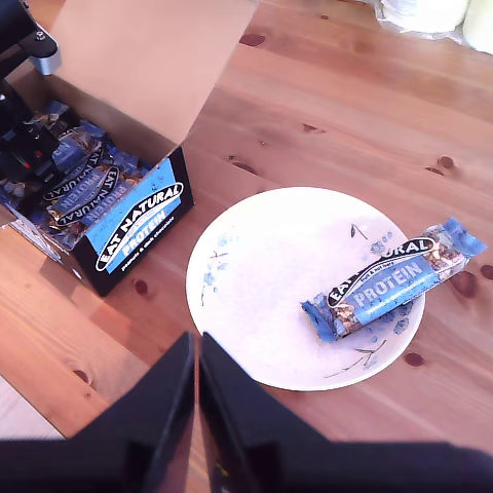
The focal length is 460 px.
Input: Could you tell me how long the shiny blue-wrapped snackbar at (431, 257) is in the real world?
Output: close to 0.136 meters
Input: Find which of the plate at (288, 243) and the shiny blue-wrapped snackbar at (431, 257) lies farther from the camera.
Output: The plate, I'd say.
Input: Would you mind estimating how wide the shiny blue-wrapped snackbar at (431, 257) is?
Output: Somewhere near 0.040 meters.
